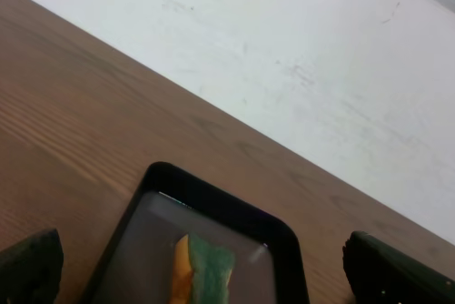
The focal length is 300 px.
The small rectangular tray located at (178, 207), left of the hand or right of it? left
What distance along the pointing axis separates the jaws from the small rectangular tray? [m] Digits only. 0.201
